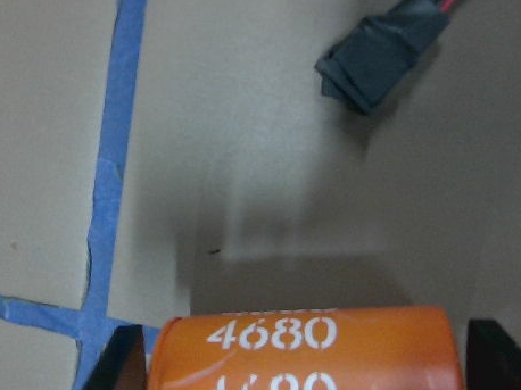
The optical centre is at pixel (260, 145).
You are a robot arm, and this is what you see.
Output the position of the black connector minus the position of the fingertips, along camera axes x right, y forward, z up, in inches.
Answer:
(0.6, -0.5, 3.1)
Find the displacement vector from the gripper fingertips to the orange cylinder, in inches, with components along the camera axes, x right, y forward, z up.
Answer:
(0.7, -1.2, 0.2)
